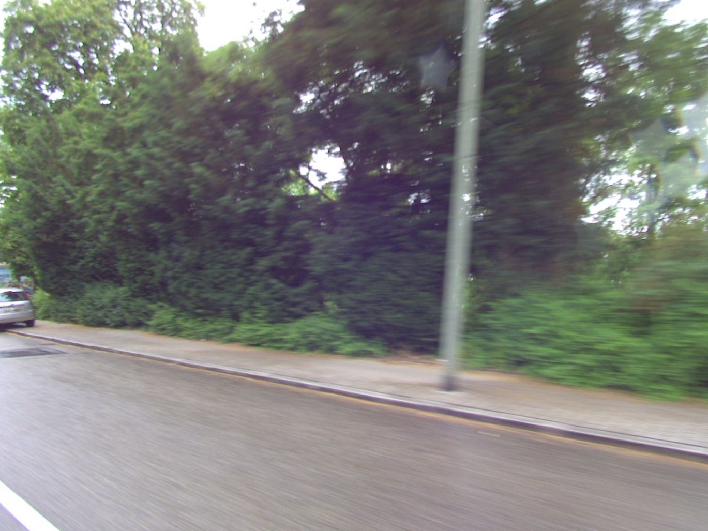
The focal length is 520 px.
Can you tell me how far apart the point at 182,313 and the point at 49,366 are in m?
5.19

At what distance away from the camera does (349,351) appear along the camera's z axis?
1003 centimetres

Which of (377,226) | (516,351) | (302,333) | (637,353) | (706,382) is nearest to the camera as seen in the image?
(706,382)

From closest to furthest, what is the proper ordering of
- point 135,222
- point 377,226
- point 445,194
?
point 445,194
point 377,226
point 135,222

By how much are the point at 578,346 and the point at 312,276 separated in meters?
5.64

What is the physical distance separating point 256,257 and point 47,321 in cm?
1424

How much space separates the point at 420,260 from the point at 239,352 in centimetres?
477

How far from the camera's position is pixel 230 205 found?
12.3m

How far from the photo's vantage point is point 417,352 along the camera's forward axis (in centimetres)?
962

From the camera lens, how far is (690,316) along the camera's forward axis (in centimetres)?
676

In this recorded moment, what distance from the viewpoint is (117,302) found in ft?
56.5

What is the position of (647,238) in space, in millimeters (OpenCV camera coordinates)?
(4966, -446, 8734)

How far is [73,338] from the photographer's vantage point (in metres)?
15.0

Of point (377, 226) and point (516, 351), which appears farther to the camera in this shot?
point (377, 226)

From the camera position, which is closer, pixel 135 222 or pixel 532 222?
pixel 532 222

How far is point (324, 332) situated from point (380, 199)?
296 centimetres

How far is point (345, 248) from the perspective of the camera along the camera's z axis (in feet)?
33.9

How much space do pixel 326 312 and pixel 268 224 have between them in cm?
244

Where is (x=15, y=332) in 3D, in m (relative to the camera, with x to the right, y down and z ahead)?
(-11.56, 2.21, 17.59)

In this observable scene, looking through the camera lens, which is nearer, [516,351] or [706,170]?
[516,351]

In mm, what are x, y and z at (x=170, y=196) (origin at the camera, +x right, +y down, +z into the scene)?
(-4643, -1709, 13132)

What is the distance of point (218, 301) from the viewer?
43.3ft

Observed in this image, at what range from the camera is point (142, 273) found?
1602cm
